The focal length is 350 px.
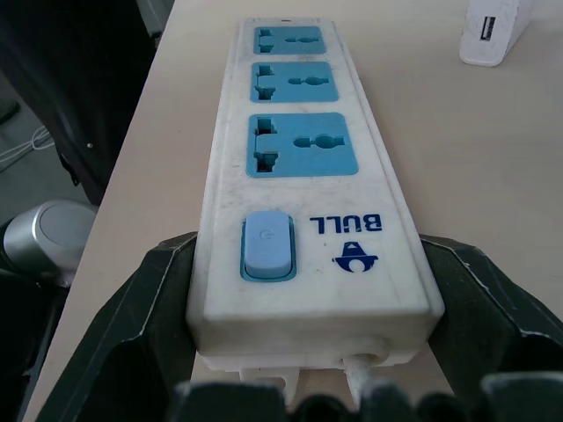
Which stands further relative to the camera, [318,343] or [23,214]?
[23,214]

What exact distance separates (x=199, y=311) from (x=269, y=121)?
0.232 feet

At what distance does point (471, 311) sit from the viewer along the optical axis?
6.6 cm

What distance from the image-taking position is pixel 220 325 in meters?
0.071

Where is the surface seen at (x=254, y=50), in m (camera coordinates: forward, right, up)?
(0.157, -0.010, 0.073)

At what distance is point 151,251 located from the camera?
0.074m

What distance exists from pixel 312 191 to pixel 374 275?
0.029 meters

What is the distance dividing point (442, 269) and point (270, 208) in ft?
0.140

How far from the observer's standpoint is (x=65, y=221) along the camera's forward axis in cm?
34.0

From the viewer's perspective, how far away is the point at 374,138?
4.40 inches

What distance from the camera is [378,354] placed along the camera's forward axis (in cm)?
7.9

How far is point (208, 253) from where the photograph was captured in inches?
3.18

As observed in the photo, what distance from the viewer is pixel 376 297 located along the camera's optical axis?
2.85 inches

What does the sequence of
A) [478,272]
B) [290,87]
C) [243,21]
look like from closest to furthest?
1. [478,272]
2. [290,87]
3. [243,21]

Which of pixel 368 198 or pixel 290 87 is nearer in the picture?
pixel 368 198

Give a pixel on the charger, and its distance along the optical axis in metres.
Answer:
[496,31], 0.184 metres

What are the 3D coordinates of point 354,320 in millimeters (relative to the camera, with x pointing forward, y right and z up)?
(71, 16, -23)

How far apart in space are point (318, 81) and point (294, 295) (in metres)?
0.098
